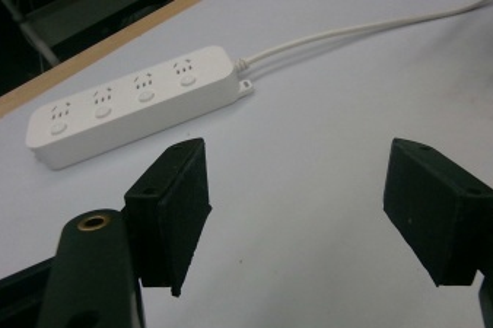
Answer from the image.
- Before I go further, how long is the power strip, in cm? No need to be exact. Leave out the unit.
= 20
